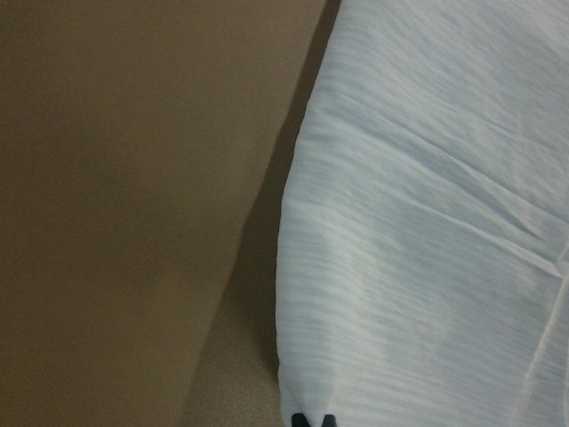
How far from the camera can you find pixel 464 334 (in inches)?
8.33

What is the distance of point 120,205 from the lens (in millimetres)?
169

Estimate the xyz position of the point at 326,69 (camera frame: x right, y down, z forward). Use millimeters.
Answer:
(19, -67, 189)

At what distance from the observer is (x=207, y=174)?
0.18m

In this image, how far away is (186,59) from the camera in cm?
17.5

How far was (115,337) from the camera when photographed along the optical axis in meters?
0.17

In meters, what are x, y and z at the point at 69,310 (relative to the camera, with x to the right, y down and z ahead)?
(-0.085, 0.038, 0.164)

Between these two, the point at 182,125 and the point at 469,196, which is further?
the point at 469,196

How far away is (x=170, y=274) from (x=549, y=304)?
0.665 ft

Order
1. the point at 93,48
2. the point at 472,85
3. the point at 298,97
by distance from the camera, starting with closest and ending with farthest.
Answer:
the point at 93,48 → the point at 298,97 → the point at 472,85

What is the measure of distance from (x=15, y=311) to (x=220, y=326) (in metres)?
0.08

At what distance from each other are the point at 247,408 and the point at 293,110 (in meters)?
0.14

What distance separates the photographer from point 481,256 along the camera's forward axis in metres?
0.21

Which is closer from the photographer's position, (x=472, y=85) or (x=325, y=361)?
(x=325, y=361)

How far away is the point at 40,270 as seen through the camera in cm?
16.1

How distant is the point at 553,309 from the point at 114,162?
23.7 cm

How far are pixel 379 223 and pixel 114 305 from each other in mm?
122

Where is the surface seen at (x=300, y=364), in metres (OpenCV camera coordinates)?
(0.006, 0.058, 0.162)

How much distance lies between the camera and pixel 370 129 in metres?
0.19

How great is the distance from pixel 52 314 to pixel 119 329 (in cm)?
2.6

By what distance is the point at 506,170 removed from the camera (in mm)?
217

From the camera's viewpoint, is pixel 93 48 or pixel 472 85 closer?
pixel 93 48

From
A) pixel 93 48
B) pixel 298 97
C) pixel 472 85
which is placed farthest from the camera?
pixel 472 85
